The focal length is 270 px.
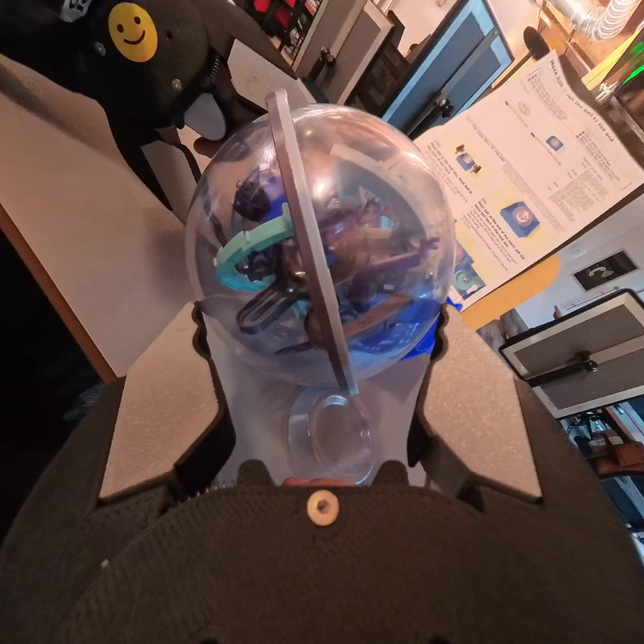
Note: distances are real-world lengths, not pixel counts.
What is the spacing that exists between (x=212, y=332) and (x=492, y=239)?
472 mm

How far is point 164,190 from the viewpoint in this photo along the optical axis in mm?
191

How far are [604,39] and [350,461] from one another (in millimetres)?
5728

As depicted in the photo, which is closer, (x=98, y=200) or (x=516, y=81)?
(x=98, y=200)

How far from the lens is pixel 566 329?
2.376 ft

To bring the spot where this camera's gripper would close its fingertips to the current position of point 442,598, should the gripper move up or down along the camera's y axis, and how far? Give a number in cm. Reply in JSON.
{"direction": "down", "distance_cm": 5.5}

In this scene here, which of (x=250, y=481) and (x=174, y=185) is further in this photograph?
(x=174, y=185)

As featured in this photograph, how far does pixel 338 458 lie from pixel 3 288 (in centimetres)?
44.5

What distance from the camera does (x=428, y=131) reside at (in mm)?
479

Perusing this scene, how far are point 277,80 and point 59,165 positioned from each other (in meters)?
0.205

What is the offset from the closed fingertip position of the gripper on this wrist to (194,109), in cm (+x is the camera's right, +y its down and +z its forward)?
(-8.8, -13.4, 3.6)

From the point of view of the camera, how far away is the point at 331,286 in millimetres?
90

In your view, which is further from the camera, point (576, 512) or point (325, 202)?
point (325, 202)

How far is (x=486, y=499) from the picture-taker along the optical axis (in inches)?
2.16

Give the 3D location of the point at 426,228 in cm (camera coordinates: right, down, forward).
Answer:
(4.3, -3.8, 11.0)

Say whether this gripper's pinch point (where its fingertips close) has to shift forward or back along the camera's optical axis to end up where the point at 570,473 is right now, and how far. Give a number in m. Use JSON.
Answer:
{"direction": "back", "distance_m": 0.093}

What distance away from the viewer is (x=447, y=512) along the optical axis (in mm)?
49

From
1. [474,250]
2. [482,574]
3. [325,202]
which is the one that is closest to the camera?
[482,574]

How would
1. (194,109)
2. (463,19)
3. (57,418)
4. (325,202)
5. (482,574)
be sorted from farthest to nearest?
(463,19)
(57,418)
(194,109)
(325,202)
(482,574)

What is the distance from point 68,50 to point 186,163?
98mm

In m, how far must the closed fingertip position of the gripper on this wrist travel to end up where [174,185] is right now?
0.138

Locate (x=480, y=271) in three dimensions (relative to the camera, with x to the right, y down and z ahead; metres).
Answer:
(0.274, -0.087, 0.468)

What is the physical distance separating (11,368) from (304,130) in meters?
0.438

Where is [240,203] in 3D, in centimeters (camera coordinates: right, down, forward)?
(-3.2, -4.7, 10.7)

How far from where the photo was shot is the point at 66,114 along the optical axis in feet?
0.846

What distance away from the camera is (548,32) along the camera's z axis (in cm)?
457.2

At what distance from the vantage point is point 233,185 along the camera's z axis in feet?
0.357
